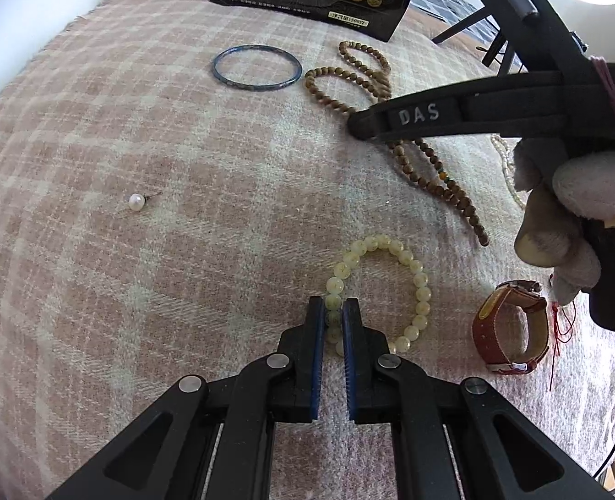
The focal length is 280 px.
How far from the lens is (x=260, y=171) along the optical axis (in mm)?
145

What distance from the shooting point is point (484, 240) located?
157mm

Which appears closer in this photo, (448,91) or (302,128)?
(448,91)

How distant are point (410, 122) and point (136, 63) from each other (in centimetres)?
21.6

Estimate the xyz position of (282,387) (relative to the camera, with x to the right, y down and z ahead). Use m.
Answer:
(-0.008, 0.039, 0.073)

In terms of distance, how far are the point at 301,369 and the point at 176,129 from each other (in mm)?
146

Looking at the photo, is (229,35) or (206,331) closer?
(206,331)

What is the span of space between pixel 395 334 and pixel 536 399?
127mm

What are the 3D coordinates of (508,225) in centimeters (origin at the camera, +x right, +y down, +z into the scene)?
(15.1, -1.7, 17.3)

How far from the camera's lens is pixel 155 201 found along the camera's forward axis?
0.414 ft

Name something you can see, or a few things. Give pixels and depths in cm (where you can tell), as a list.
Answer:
- pearl stud (136, 202): 12.1 cm
- pale yellow bead bracelet (415, 280)
- red-strap watch (509, 330): 14.0 cm
- checked blanket (101, 138): 13.1 cm
- necklace (449, 188)
- white pearl strand (504, 165)

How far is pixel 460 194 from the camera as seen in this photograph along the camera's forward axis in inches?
6.48

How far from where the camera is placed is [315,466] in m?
0.097

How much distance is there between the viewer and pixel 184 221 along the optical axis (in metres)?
0.126

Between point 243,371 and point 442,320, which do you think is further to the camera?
point 442,320

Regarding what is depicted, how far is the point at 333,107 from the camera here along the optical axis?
0.582 feet

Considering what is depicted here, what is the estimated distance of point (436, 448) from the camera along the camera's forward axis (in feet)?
0.142

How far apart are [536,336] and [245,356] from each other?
17.3cm
